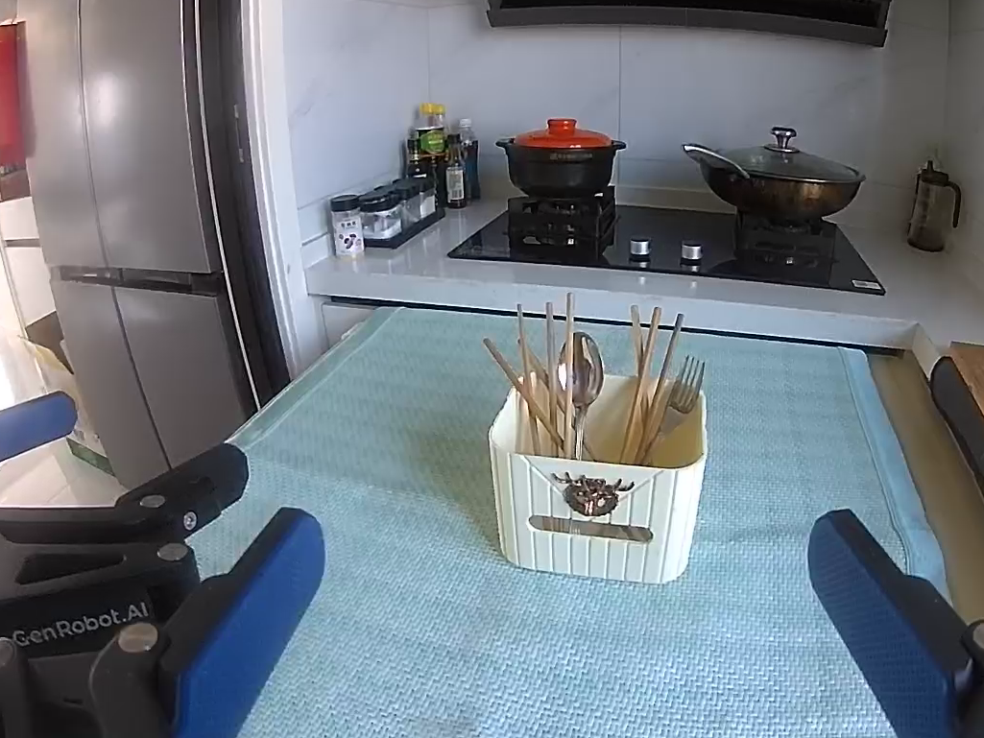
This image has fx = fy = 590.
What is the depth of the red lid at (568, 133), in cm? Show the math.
Physical span ≈ 16.2 cm
Edge pixels: (520, 133), (603, 133)
Span in the image = 603 - 520 = 83 px
Distance from the camera = focal length · physical span / span in the image = 590 · 16.2 / 83 = 115.2 cm
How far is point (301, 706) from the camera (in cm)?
33.2
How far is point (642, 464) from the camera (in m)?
0.490
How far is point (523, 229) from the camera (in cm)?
110.9
